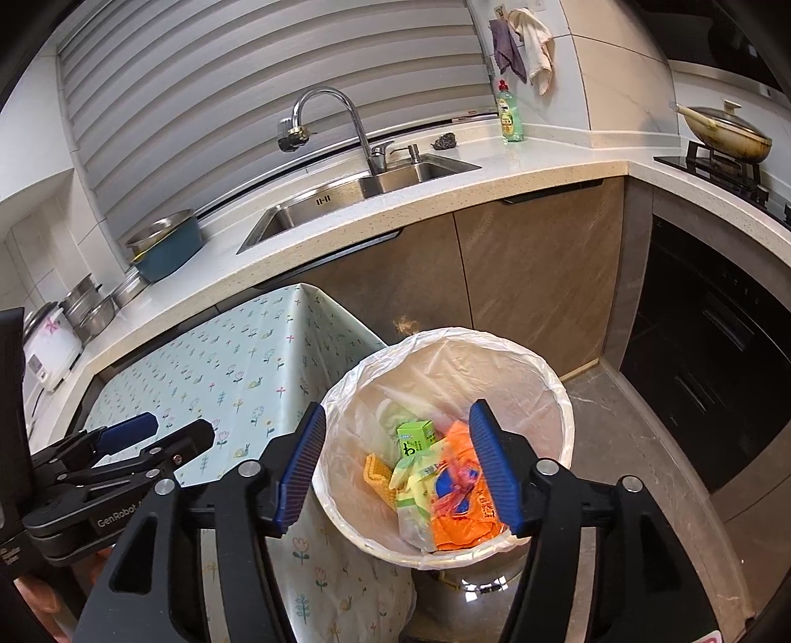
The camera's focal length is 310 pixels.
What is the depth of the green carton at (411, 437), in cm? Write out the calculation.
True size ~ 5.1 cm
Endpoints: (398, 440), (436, 433)
Size in pixels = sqrt((436 - 398)**2 + (440 - 433)**2) = 39 px
Depth = focal length * true size / size in pixels = 310 * 5.1 / 39 = 40.5 cm
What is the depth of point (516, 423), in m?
0.351
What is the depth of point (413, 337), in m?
0.351
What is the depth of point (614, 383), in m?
0.929
